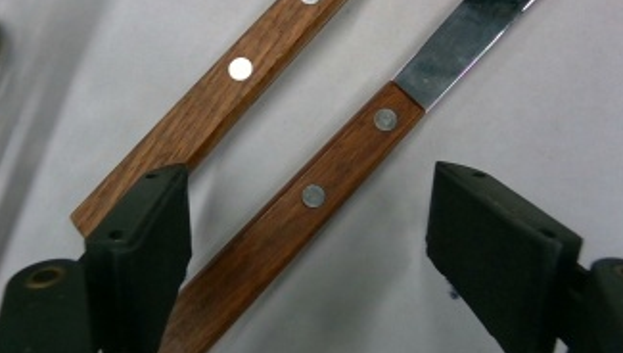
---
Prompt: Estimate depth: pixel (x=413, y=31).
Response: 12.0 centimetres.

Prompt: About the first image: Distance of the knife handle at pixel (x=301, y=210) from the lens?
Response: 10.8 centimetres.

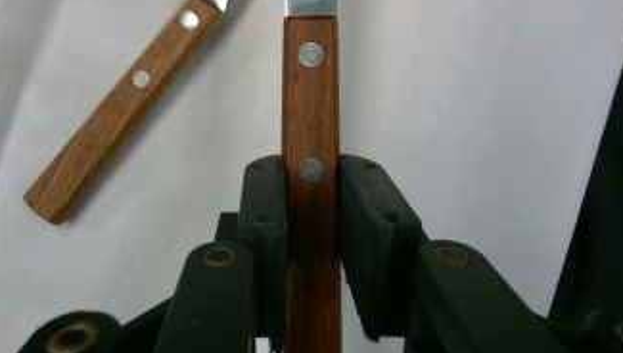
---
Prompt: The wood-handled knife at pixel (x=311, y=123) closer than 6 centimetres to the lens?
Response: No.

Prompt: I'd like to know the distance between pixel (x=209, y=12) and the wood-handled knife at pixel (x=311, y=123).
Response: 8.0 centimetres.

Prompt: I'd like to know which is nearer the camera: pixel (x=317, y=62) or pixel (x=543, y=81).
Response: Pixel (x=317, y=62).

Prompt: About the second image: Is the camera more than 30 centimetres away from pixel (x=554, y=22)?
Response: No.

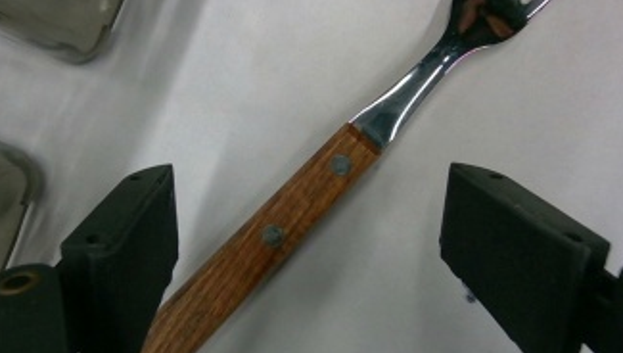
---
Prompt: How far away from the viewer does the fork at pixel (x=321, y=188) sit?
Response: 11.7 centimetres.

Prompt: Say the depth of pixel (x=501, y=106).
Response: 13.2 centimetres.

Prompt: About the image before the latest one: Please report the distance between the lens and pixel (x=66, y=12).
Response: 15.1 centimetres.

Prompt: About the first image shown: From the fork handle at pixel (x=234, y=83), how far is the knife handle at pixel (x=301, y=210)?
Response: 3.7 centimetres.

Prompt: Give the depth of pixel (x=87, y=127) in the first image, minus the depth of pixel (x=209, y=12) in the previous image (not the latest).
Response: -2.6 centimetres.

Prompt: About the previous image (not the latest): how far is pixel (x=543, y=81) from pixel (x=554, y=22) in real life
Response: 2.3 centimetres.

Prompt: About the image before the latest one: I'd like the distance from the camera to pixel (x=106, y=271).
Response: 15.0 centimetres.

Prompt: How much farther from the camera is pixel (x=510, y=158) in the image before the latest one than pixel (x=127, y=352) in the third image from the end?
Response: 9.6 centimetres.

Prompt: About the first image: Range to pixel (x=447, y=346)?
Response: 11.6 centimetres.

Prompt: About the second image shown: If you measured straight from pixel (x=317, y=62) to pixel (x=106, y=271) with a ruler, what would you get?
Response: 11.6 centimetres.

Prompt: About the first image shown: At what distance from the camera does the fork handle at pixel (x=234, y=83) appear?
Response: 10.7 centimetres.

